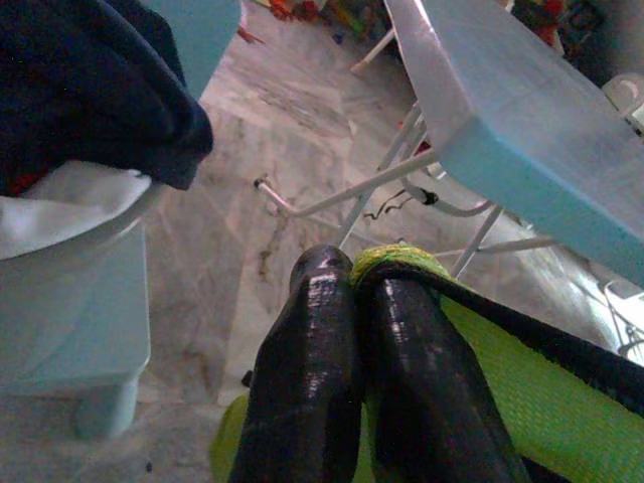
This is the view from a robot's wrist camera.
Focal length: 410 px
(1) How far is the point at x=90, y=126 from me, looking through this camera?
A: 20 in
B: 3 in
C: 6 in
D: 11 in
Solution: D: 11 in
(2) Between the point at x=237, y=18 and the point at x=250, y=273, how much farther out is the latter?
A: 15 in
B: 22 in
Solution: B: 22 in
(3) depth of the point at x=234, y=228
A: 20 in
B: 44 in
C: 13 in
D: 30 in
Solution: B: 44 in
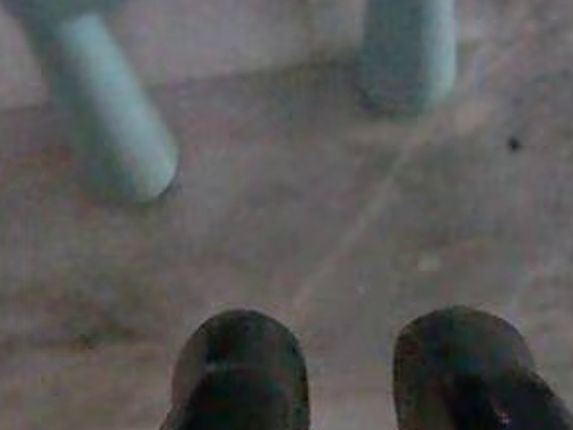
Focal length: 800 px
(4) How far is the point at x=154, y=53 from me, looking through this camera?
A: 55 in
B: 31 in
Solution: B: 31 in
(5) depth of the point at x=285, y=299
A: 60 in
B: 28 in
Solution: B: 28 in
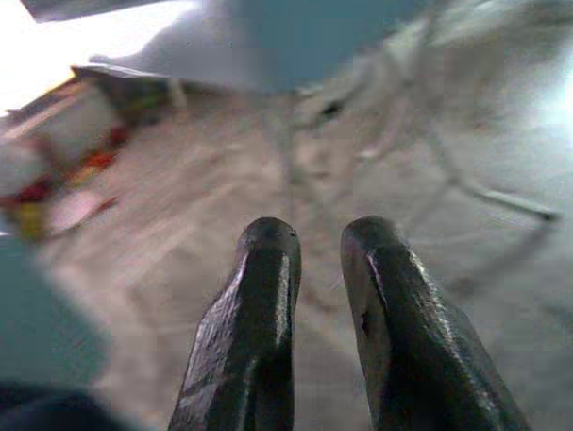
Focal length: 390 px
(6) How far is the point at x=236, y=294 from me, looking through this camera?
A: 1 in
B: 2 in
C: 3 in
Solution: C: 3 in
(7) depth of the point at x=492, y=226
A: 36 in
B: 73 in
Solution: A: 36 in
